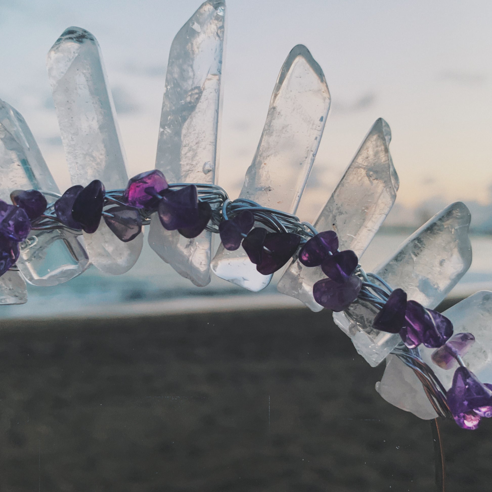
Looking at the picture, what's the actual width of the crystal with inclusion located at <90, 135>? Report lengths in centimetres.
1.1 cm
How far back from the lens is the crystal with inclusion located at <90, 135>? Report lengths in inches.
5.0 in
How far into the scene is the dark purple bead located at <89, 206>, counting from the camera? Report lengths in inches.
4.6 in
